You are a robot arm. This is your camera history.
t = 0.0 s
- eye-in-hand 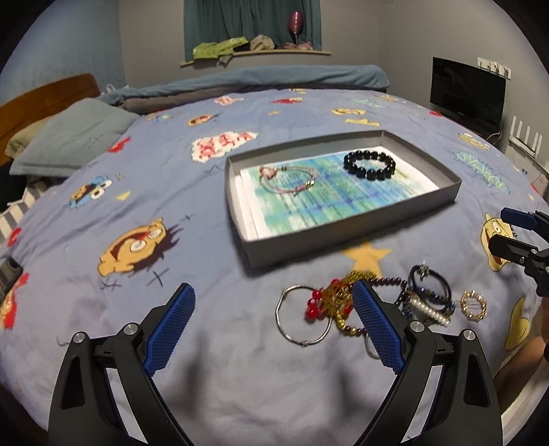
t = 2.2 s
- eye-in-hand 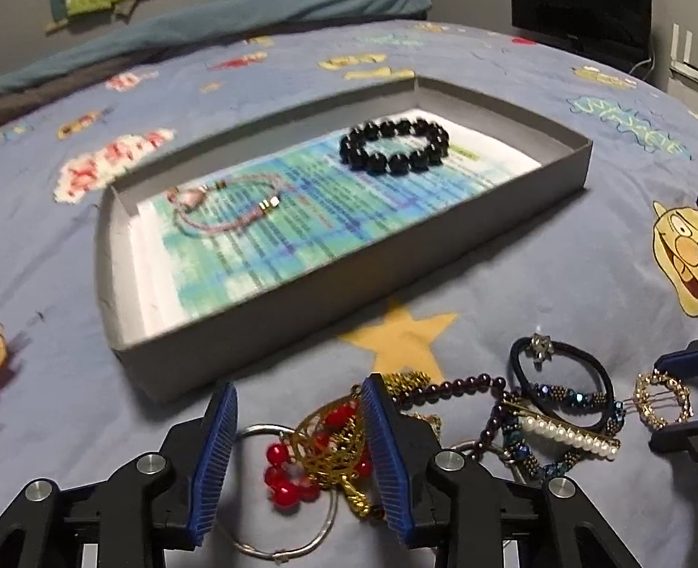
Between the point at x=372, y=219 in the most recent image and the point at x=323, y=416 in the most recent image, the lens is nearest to the point at x=323, y=416 in the most recent image.
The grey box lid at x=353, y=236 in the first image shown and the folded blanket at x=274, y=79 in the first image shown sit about 1159 millimetres from each other.
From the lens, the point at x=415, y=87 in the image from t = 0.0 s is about 1336 millimetres away.
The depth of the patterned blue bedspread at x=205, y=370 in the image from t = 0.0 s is 122 millimetres.
